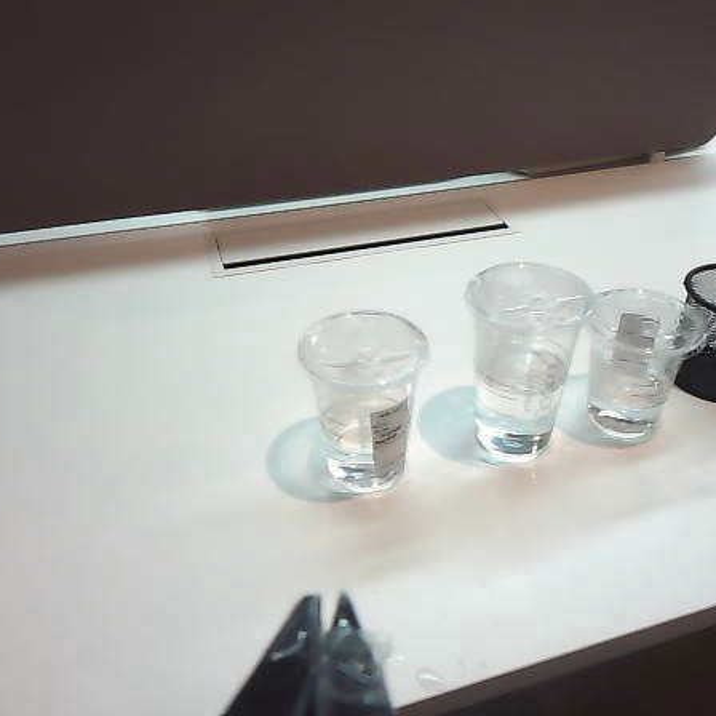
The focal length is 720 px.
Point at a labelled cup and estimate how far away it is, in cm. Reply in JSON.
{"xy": [363, 357], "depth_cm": 52.1}
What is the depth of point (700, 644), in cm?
51.4
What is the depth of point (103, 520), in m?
0.554
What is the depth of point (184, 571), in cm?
51.6
